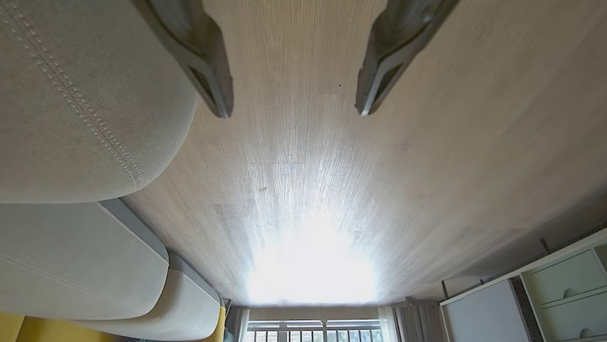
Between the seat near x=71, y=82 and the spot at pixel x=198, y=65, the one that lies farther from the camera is the seat near x=71, y=82.
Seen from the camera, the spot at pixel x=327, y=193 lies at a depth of 1153 millimeters.
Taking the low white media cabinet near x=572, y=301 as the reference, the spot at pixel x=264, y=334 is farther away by 2388 millimeters.
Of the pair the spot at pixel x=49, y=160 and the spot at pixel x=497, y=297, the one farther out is the spot at pixel x=497, y=297.
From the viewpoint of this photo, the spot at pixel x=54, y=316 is 1135 millimeters away.
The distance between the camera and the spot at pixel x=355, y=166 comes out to 994 millimeters.
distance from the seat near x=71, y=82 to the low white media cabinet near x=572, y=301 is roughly 1780 millimeters
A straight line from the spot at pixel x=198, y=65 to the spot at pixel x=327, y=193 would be 1080 millimeters long.
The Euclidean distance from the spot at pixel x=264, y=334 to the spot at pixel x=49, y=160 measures 3897 millimeters.
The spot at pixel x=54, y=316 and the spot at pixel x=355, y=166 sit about 1240 millimeters from each other.
